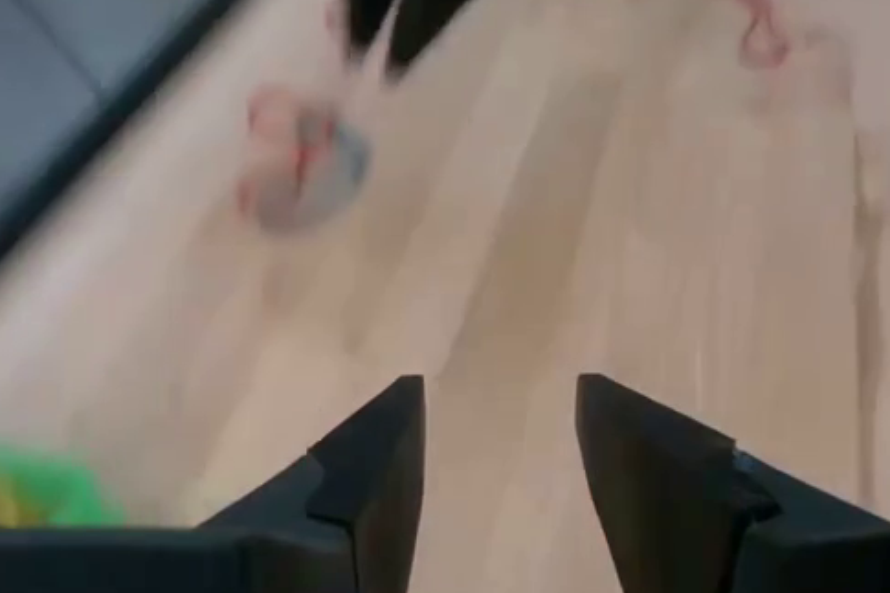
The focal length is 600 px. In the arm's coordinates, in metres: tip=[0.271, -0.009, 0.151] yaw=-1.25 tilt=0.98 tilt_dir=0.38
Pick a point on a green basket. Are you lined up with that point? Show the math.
Green basket: pixel (28, 481)
Going straight down, the gripper lands at: (504, 585)
Gap right in the image ≈ -0.189 m
Gap up in the image ≈ 0.033 m
Image right, in the arm's axes = (cos(yaw), sin(yaw)) = (cos(-1.25), sin(-1.25)) = (0.315, -0.949)
Image up, in the arm's axes = (-sin(yaw), cos(yaw)) = (0.949, 0.315)
Move = gap right × image right + gap up × image up = -0.189 × (0.315, -0.949) + 0.033 × (0.949, 0.315) = (-0.028, 0.190) m
Target = tip + move = (0.271, -0.009) + (-0.028, 0.190) = (0.243, 0.181) m
Distance to move = √((-0.028)² + 0.190²) = 0.192 m
Lined up (within 0.02 m)? 0.192 ≥ 0.02, so no
